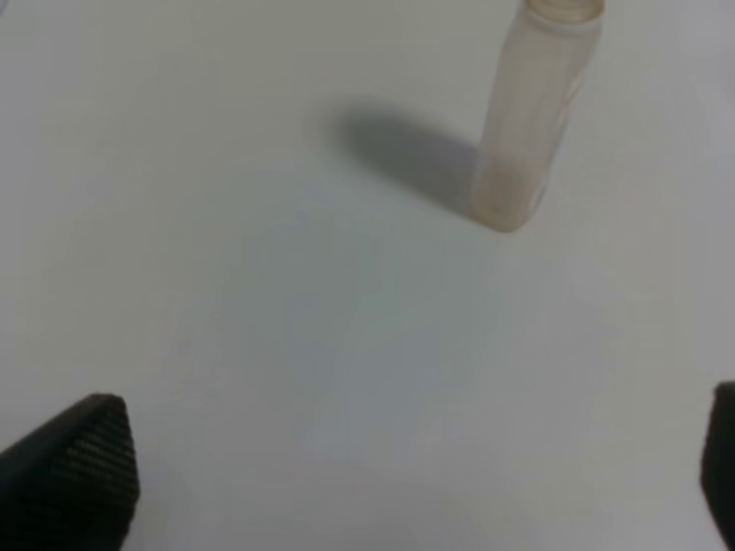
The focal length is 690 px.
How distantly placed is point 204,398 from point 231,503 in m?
0.061

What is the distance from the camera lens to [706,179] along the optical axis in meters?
0.516

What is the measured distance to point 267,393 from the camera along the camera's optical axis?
386 millimetres

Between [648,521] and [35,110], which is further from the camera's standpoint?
[35,110]

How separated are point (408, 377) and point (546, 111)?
168mm

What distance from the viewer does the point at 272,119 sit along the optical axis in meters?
0.517

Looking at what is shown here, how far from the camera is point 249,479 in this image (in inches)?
14.02

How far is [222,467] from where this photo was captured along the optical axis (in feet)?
1.177

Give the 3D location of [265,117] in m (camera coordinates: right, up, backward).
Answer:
(-0.080, 0.121, -0.518)

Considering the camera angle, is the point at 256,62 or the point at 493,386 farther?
the point at 256,62

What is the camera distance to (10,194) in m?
0.458

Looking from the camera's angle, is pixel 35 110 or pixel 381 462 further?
pixel 35 110

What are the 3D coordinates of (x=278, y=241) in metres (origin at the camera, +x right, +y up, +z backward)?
(-0.062, 0.025, -0.451)

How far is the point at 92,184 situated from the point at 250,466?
229mm

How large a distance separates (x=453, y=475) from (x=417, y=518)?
30 millimetres

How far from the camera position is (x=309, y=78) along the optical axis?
0.550m

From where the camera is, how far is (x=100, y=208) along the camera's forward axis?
45.5cm

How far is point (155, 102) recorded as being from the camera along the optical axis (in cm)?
51.9

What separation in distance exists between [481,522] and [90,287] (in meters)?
0.262

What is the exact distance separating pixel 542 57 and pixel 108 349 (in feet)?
0.929

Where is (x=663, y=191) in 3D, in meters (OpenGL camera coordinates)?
(0.208, 0.064, -0.505)
